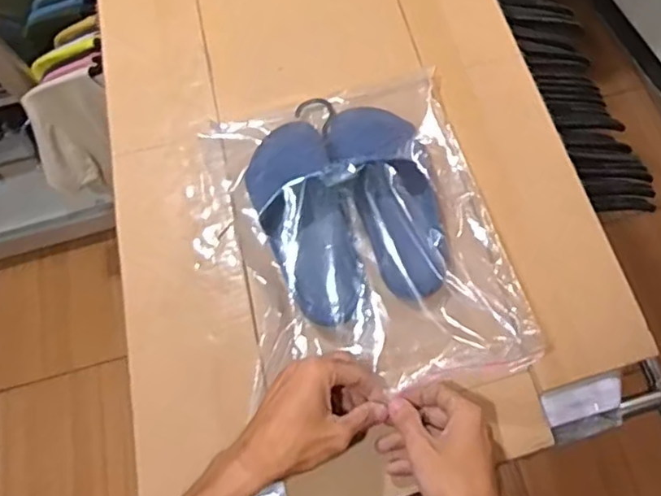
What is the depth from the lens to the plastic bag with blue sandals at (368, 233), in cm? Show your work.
Edges: (297, 105), (418, 383)
Physical size across the line of sight ≈ 31.4 cm
Size in the image = √((418 - 297)² + (383 - 105)²) = 303 px
Focal length ≈ 610 px
Distance from the camera = focal length · physical size / size in the image = 610 · 31.4 / 303 = 63.2 cm
